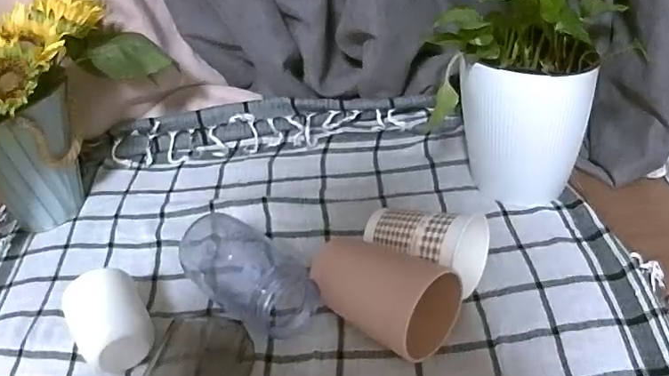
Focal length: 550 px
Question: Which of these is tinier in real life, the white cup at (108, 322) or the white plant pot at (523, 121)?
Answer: white cup

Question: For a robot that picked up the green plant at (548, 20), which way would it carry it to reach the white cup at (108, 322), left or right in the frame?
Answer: left

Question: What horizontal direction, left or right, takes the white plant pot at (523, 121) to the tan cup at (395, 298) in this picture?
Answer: left

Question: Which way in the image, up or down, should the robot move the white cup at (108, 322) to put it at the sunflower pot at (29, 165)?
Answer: up

